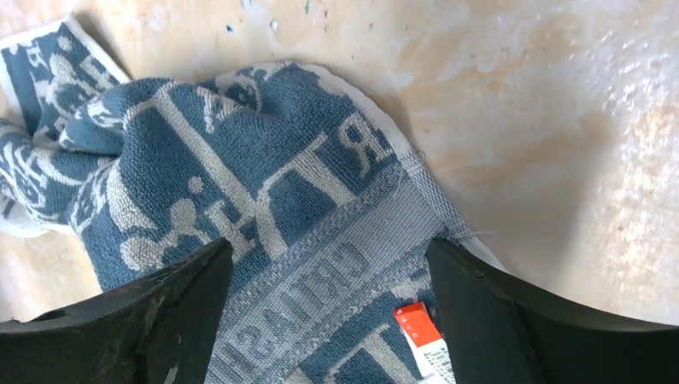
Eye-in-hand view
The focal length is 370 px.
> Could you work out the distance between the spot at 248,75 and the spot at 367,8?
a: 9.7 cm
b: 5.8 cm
b
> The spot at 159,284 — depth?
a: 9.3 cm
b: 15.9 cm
a
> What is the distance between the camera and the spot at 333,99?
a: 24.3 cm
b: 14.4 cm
b
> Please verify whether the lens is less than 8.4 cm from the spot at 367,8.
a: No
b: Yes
a
